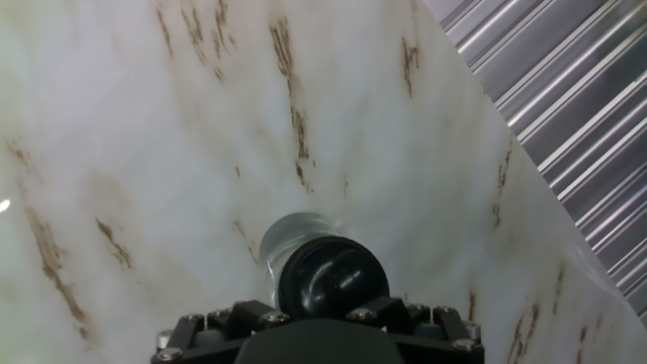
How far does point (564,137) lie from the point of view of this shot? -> approx. 15.8 inches
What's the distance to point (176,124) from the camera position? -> approx. 12.4 inches
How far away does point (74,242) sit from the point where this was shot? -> approx. 12.7 inches
